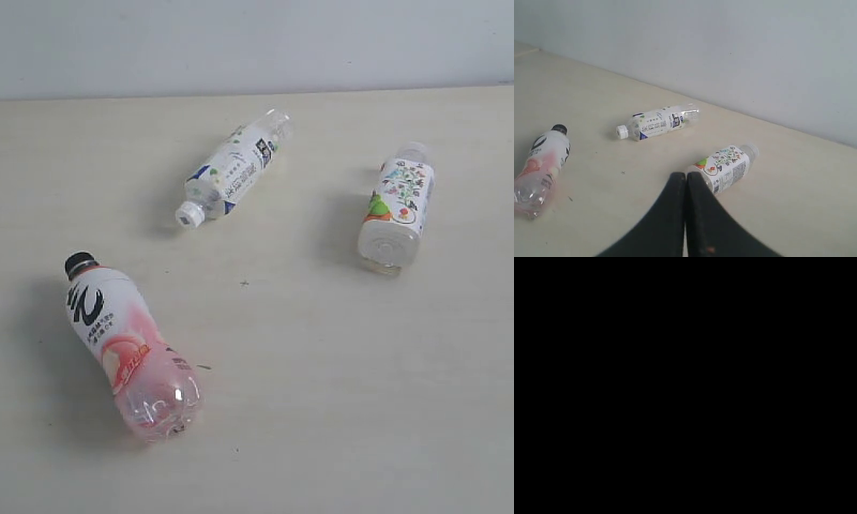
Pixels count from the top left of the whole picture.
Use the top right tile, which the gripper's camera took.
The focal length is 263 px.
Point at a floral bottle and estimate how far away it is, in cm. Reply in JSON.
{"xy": [726, 165], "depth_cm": 49.3}
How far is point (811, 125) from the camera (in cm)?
73.7
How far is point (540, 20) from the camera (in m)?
0.96
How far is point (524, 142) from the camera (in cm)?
58.5
